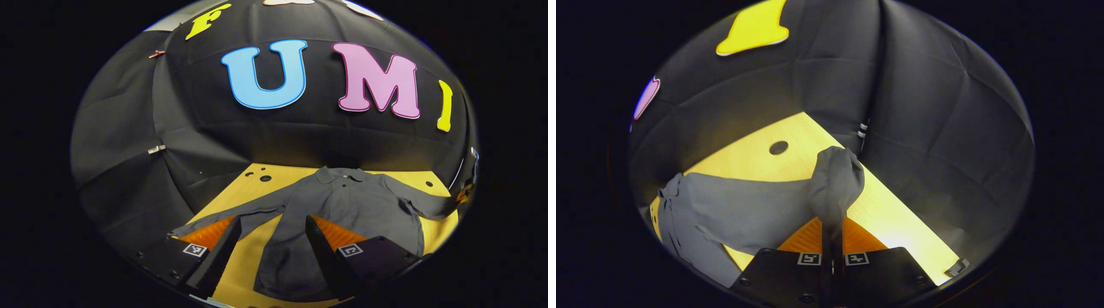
Looking at the wooden table at (252, 256) and the spot at pixel (282, 196), the one further back is the spot at pixel (282, 196).
The image puts the grey long-sleeved shirt at (342, 205) at a depth of 379 millimeters.
In camera coordinates, the spot at pixel (344, 175) has a depth of 528 millimeters.
The spot at pixel (354, 126) has a depth from the camera of 424 millimeters.
Relative to the camera, the spot at pixel (207, 76) is deeper than the spot at pixel (354, 221) by 166 millimeters.
